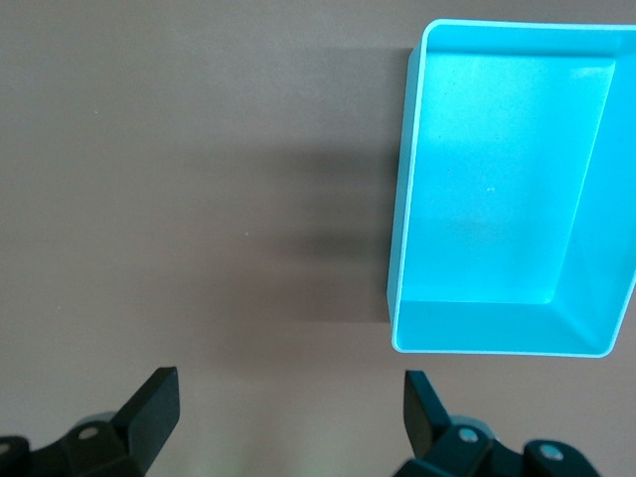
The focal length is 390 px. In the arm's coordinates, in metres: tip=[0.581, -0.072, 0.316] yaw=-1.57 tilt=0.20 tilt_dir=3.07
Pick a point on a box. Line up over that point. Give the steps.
Box: at (407, 199)
Where the gripper would land: (312, 208)
Offset right in the picture ≈ 0.093 m
Offset up in the picture ≈ 0.033 m
Picture right, in the arm's axes = (cos(yaw), sin(yaw)) = (cos(-1.57), sin(-1.57)) = (0.001, -1.000)
Picture up, in the arm's axes = (-sin(yaw), cos(yaw)) = (1.000, 0.001)
Move = offset right * picture right + offset up * picture up = 0.093 * (0.001, -1.000) + 0.033 * (1.000, 0.001) = (0.033, -0.093) m
New position = tip + move = (0.581, -0.072) + (0.033, -0.093) = (0.614, -0.165) m
Length of the move = sqrt(0.033^2 + (-0.093)^2) = 0.099 m
Lined up before moving (within 0.02 m)? 0.099 >= 0.02, so no
